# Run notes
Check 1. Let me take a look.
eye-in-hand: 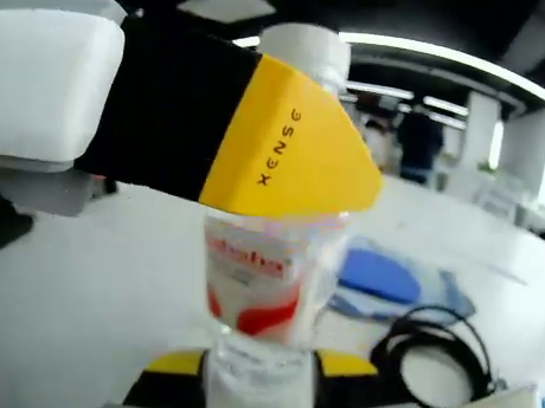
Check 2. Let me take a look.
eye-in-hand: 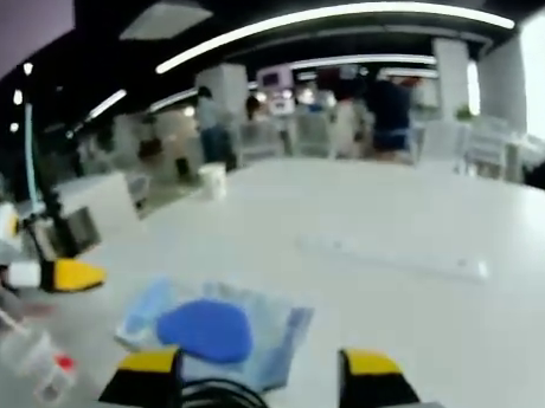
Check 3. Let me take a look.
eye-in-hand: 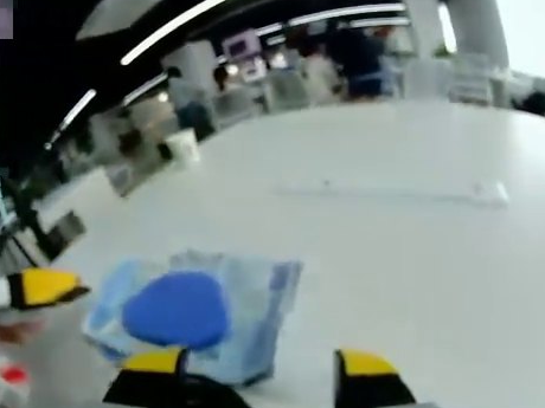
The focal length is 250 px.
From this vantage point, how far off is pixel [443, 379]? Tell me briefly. 94 mm.
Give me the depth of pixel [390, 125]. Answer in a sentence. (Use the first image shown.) It's about 2928 mm away.
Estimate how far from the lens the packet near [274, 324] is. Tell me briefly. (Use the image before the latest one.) Looks like 230 mm.
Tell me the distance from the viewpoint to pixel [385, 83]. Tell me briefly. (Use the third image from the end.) 4182 mm.
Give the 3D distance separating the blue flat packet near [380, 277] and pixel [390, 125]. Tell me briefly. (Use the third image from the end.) approx 3250 mm
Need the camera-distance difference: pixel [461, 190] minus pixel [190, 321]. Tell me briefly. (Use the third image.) 69 mm more distance.
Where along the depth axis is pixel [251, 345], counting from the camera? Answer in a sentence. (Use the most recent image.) I'd say 140 mm.
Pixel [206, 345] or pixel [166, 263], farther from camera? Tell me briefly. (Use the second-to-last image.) Farther: pixel [166, 263]
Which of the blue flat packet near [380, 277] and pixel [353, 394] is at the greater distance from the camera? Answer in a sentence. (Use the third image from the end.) The blue flat packet near [380, 277], it's more distant.
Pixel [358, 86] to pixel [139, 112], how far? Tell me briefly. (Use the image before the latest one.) Looks like 3925 mm.
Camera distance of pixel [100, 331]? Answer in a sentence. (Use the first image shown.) The camera is 134 mm from pixel [100, 331].
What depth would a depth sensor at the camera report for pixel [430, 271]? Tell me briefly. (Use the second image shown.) Approximately 285 mm.
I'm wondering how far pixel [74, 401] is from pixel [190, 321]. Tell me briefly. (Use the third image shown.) About 149 mm apart.
